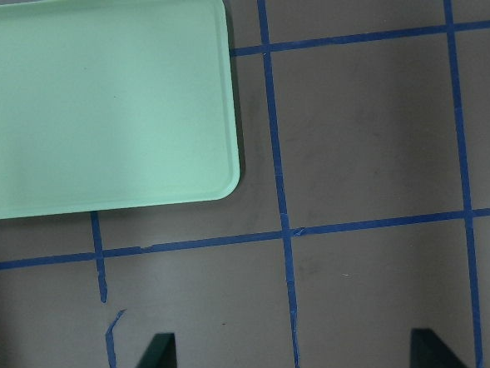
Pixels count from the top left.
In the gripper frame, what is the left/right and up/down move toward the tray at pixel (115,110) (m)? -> left: 0.203; up: 0.138
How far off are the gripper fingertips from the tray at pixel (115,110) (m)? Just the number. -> 0.425
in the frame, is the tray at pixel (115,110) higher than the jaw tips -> yes
